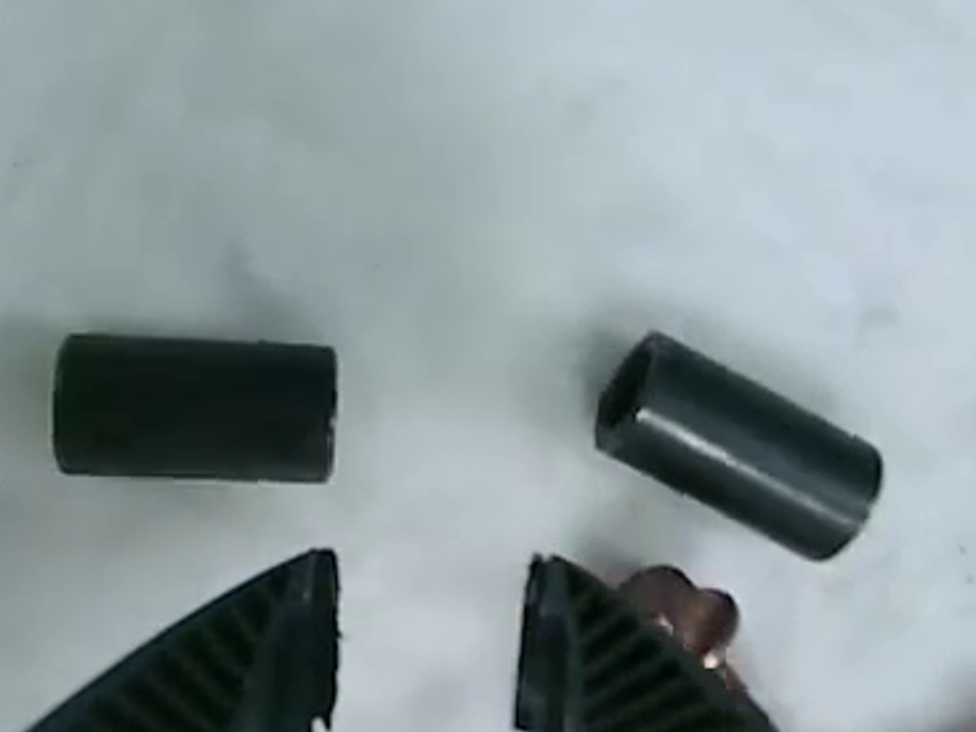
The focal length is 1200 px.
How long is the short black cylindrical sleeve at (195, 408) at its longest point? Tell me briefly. Estimated 3.4cm.
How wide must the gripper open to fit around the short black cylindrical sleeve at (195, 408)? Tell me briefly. Close to 1.7cm.
